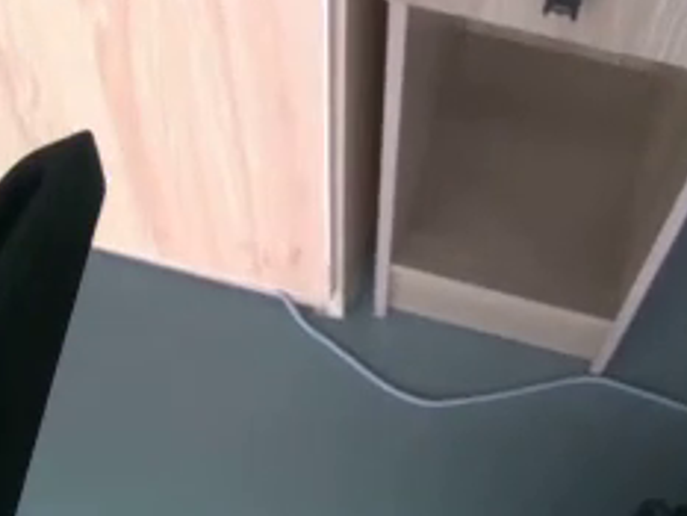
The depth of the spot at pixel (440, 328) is 121.9 cm.
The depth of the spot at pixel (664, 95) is 104.8 cm.
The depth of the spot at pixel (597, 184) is 117.2 cm.
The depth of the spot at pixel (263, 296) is 124.2 cm.
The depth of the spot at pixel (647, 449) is 113.9 cm.
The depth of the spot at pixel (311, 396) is 117.4 cm.
